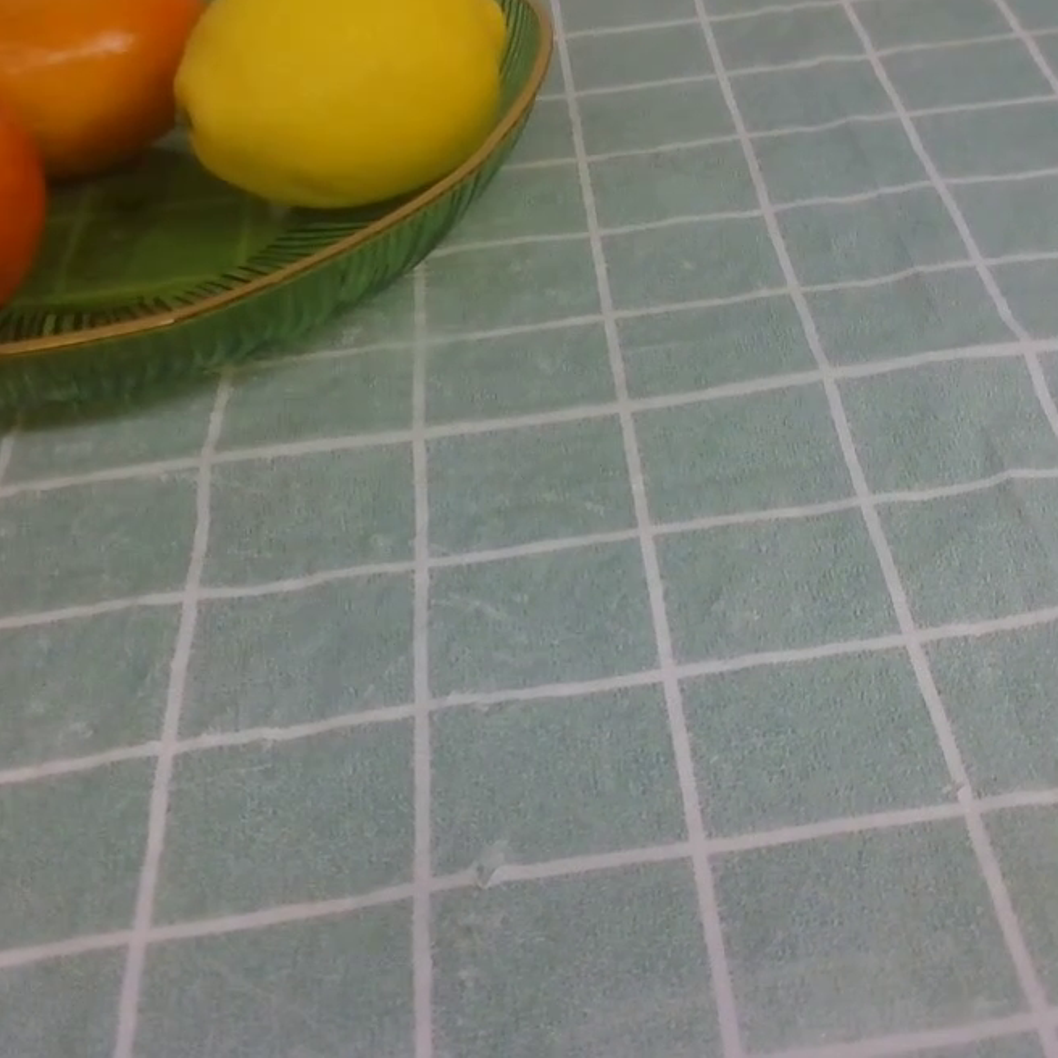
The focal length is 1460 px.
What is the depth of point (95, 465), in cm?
34.3
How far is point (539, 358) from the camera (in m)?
0.357
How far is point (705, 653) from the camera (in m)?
0.284
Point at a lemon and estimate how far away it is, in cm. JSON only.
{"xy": [341, 63], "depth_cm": 36.2}
